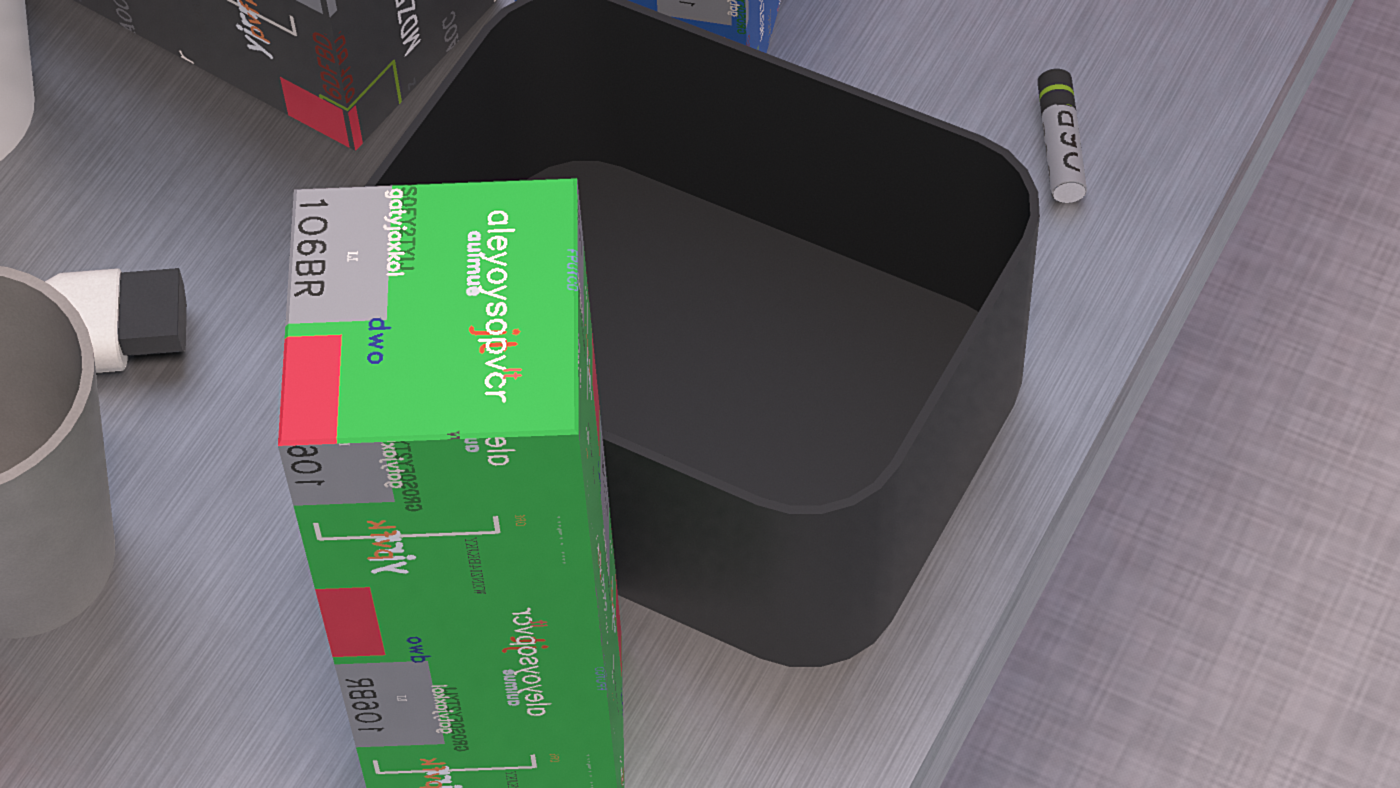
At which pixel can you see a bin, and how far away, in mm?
[758,307], 865 mm

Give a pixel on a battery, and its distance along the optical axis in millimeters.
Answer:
[1061,136], 889 millimeters

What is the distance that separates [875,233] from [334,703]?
205 millimetres

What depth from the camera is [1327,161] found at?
2005 millimetres

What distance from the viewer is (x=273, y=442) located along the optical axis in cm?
84.7

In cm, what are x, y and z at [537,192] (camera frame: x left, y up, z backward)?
(3.5, 4.3, -63.9)

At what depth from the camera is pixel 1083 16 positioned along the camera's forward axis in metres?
0.929

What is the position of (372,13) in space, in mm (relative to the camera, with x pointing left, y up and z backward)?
(96, 111, -876)

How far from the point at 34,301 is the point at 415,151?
111 millimetres

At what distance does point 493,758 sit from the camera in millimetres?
718

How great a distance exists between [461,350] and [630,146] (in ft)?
0.912

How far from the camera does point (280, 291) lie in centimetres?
87.7

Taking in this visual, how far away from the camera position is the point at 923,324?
2.822ft

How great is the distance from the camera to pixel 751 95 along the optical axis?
2.746ft

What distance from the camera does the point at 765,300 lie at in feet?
2.843

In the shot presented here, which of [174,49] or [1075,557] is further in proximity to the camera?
[1075,557]

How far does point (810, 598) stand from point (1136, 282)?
0.536ft

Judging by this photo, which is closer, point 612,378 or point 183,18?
point 612,378

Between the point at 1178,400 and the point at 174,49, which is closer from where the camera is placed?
the point at 174,49
